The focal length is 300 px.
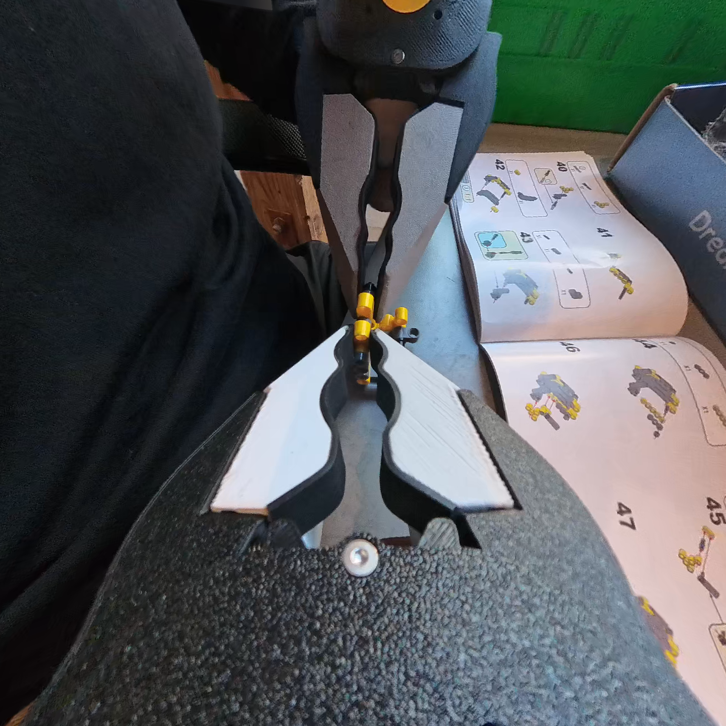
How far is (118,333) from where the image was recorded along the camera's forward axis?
117 mm

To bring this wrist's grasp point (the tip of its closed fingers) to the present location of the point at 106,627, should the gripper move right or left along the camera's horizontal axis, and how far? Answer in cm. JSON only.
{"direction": "left", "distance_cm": 3.9}

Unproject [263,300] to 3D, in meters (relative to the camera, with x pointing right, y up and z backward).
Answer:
(-0.062, 0.039, -0.191)

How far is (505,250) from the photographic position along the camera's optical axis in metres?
0.210

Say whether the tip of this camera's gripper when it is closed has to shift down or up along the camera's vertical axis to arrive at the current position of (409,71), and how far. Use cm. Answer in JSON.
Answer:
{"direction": "up", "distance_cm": 11.5}

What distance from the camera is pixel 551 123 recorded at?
28.3cm

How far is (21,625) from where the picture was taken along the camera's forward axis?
4.97 inches

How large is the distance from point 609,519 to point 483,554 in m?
0.149

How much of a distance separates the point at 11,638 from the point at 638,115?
0.528m

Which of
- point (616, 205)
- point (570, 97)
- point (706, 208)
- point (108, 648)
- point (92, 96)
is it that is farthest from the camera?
point (570, 97)

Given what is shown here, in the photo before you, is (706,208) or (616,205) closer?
(706,208)

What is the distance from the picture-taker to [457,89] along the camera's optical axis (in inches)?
5.35

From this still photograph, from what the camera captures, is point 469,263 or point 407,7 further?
point 469,263

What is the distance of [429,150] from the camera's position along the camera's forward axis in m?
0.139

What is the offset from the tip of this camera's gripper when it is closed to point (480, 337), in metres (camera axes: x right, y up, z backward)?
(0.075, 0.002, -0.040)

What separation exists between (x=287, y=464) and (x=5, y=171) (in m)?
0.117

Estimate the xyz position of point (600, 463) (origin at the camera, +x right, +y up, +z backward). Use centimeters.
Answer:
(12.3, -5.2, -15.8)

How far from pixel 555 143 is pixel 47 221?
1.192ft

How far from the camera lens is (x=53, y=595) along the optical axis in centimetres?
13.1

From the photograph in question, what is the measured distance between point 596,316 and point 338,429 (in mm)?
174

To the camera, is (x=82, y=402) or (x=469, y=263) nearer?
(x=82, y=402)

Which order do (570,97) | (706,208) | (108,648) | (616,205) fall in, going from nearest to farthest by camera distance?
(108,648) → (706,208) → (616,205) → (570,97)

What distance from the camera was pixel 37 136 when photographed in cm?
9.1

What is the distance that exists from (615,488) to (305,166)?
355mm

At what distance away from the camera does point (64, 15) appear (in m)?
0.092

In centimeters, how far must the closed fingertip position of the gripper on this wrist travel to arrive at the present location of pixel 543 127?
29.9

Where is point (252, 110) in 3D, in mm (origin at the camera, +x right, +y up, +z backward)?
(-113, 258, -311)
